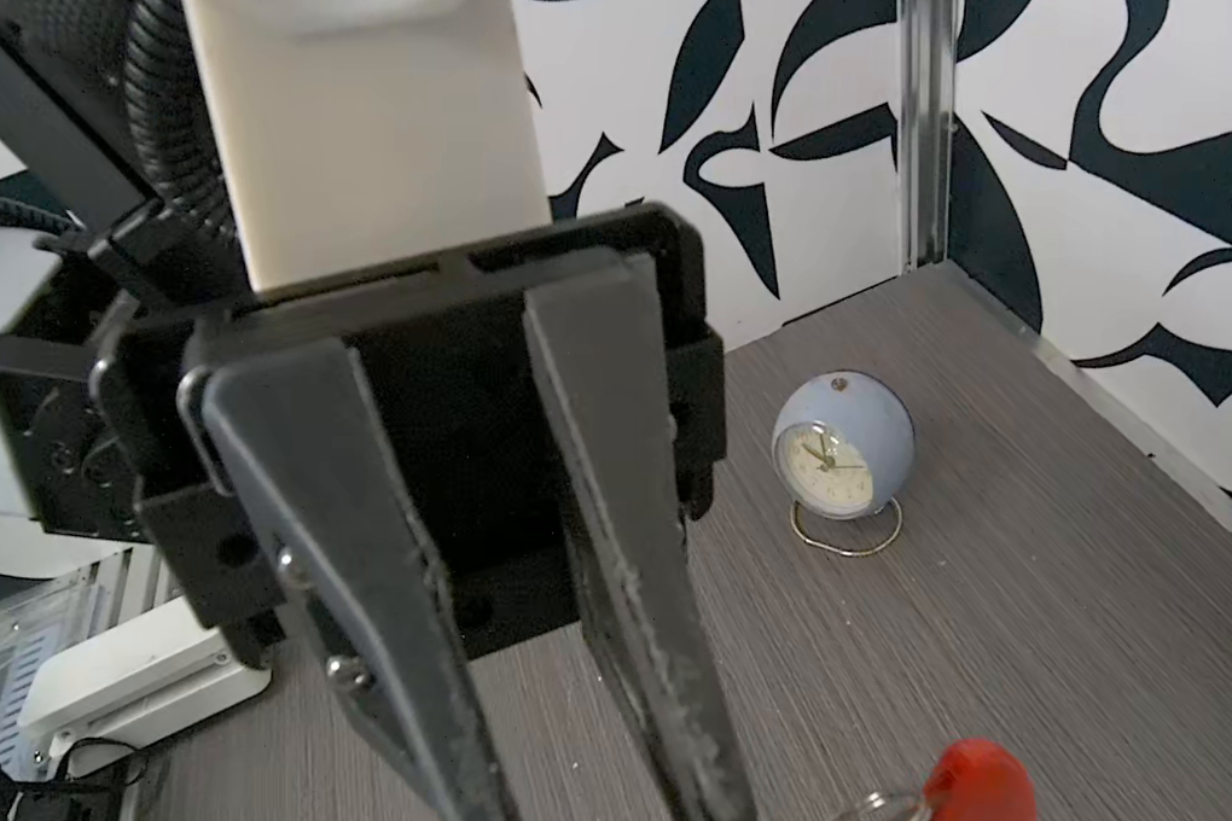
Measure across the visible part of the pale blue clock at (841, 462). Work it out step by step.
Physical size ~ 8.8 cm
Edges: (774, 462), (912, 462)
Apparent size = 912 - 774 = 138 px
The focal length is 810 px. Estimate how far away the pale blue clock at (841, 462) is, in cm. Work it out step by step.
Distance from the camera = focal length * physical size / apparent size = 810 * 8.8 / 138 = 51.7 cm
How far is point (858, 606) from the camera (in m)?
0.517
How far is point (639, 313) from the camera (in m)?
0.123
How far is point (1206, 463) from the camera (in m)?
0.547
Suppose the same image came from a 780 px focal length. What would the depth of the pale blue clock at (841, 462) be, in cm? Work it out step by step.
Distance from the camera = focal length * physical size / apparent size = 780 * 8.8 / 138 = 49.7 cm
